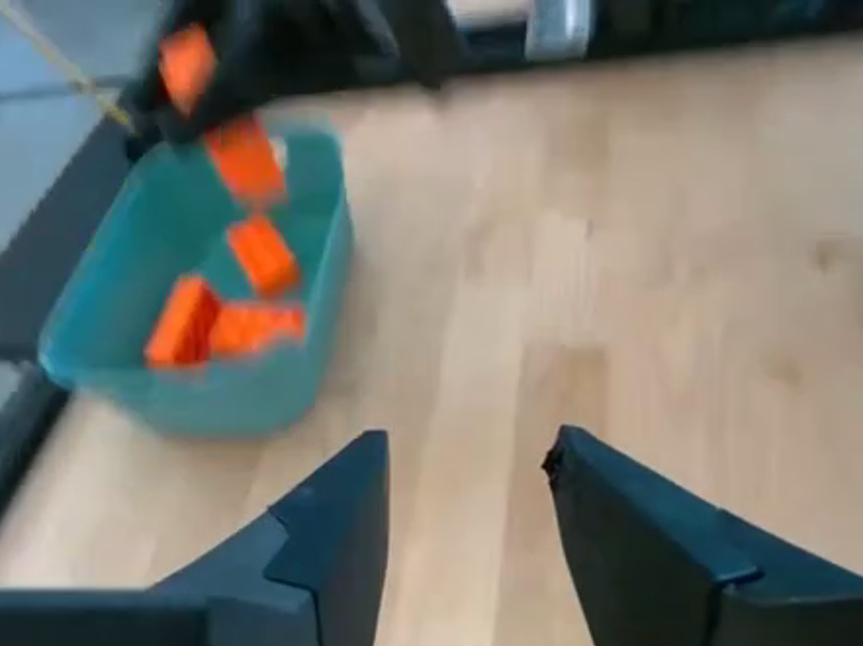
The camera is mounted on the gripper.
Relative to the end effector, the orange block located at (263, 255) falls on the left.
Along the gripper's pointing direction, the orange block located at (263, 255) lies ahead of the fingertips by 32.8 cm.
